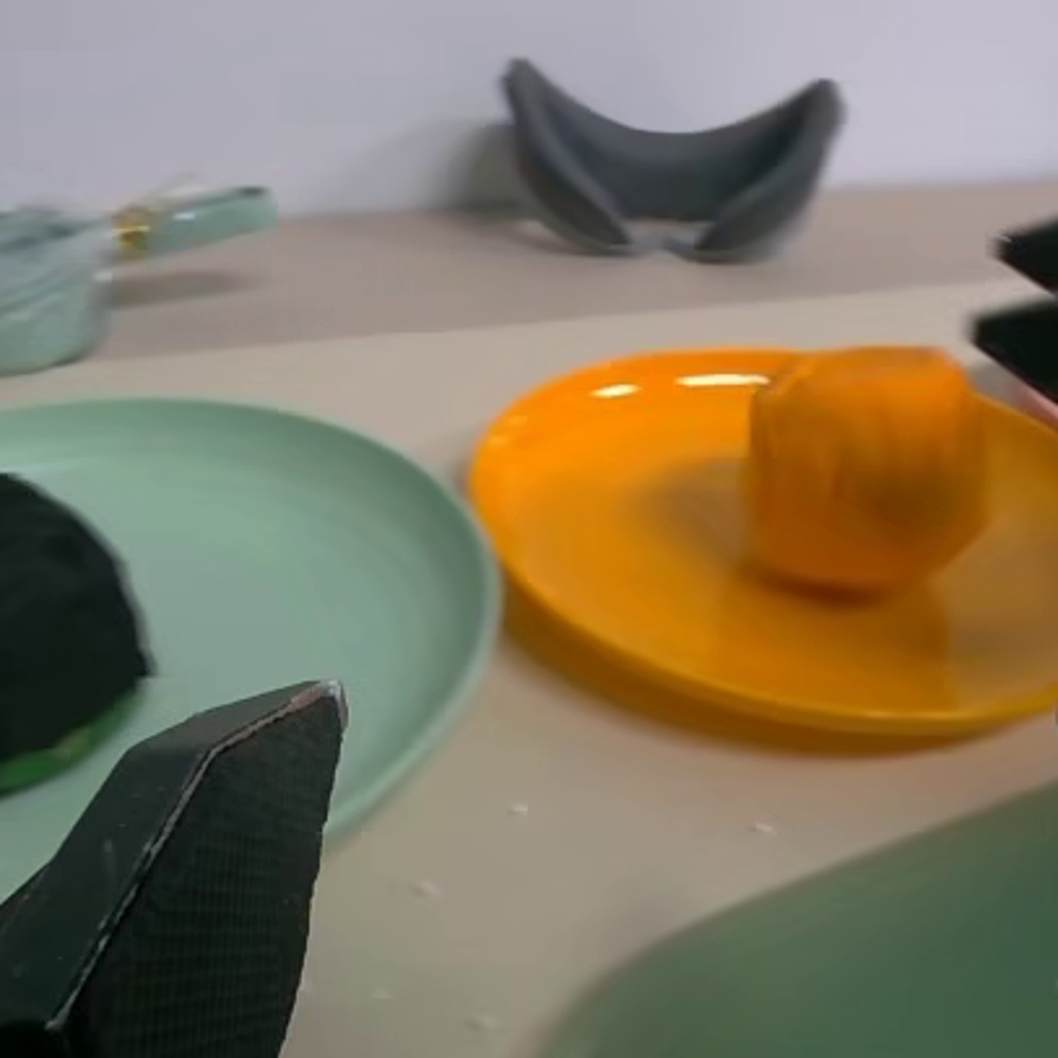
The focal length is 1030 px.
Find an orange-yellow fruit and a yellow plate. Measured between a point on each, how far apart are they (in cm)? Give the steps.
Orange-yellow fruit: at (866, 466), depth ~ 24.3 cm
Yellow plate: at (651, 560), depth ~ 28.3 cm
Offset across the image ~ 5.3 cm
Depth offset = 28.3 - 24.3 = 4.0 cm
Straight-line distance = sqrt(offset across the image**2 + depth offset**2) = sqrt(5.3**2 + 4.0**2) = 6.6 cm
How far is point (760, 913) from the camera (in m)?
0.188
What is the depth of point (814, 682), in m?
0.242
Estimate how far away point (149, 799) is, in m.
0.070
